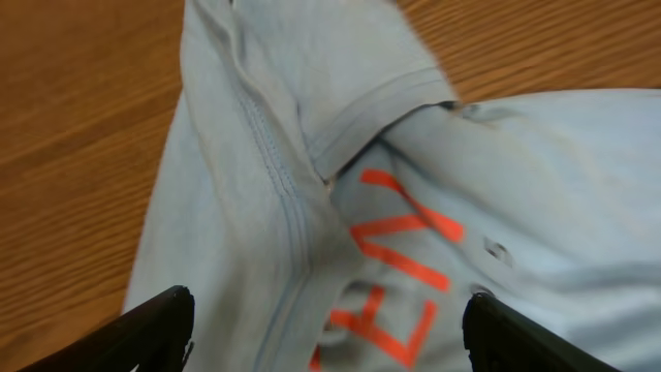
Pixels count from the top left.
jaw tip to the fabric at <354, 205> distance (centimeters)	7.6
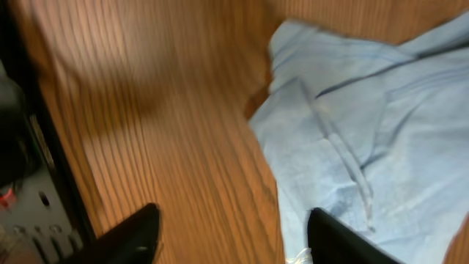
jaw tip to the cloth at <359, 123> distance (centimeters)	15.4
